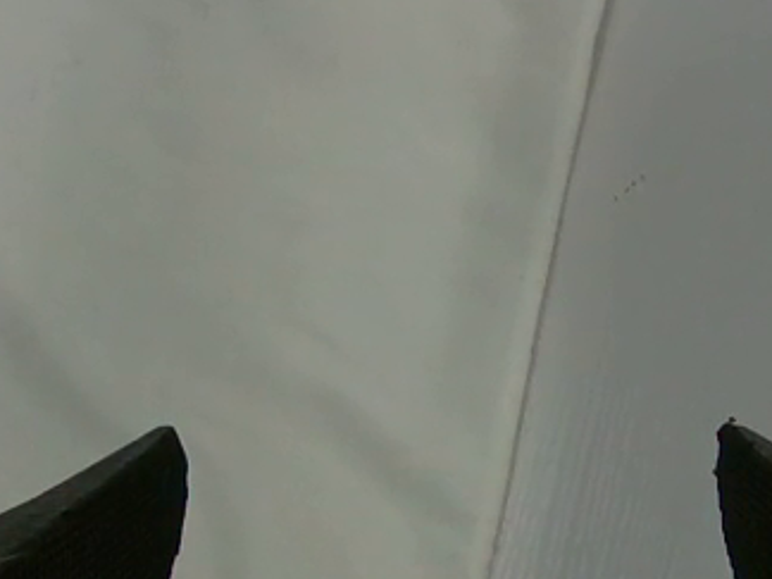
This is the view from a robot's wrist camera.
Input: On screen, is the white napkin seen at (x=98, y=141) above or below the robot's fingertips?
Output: above
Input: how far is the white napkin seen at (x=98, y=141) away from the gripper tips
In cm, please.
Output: about 31.5 cm
